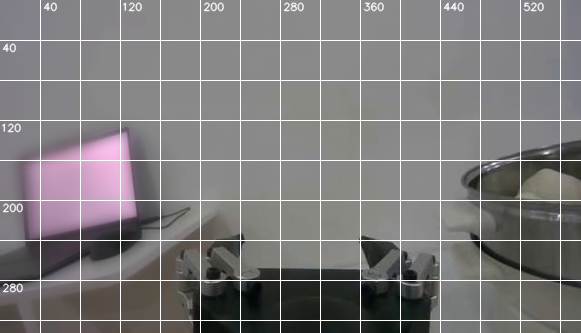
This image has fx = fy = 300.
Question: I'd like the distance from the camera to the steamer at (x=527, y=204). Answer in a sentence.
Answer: The steamer at (x=527, y=204) appears at a camera distance of 26.8 cm.

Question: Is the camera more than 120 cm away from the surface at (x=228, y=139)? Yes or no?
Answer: No

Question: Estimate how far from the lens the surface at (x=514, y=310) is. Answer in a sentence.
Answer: The camera is separated from the surface at (x=514, y=310) by 32.5 cm.

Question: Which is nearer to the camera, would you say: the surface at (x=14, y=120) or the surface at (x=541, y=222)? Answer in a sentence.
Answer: Of the surface at (x=14, y=120) and the surface at (x=541, y=222), the one in front from the camera's view is the surface at (x=541, y=222).

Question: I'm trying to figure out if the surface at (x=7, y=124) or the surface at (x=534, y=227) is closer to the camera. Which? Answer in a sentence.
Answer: The surface at (x=7, y=124) and the surface at (x=534, y=227) differ in depth, and the closer of them is the surface at (x=534, y=227).

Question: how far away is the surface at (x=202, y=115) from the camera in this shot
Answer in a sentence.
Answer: The depth of the surface at (x=202, y=115) is 72.5 cm.

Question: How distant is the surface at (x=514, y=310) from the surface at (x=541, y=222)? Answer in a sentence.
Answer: A straight line from the surface at (x=541, y=222) to the surface at (x=514, y=310) would be 12.8 cm long.

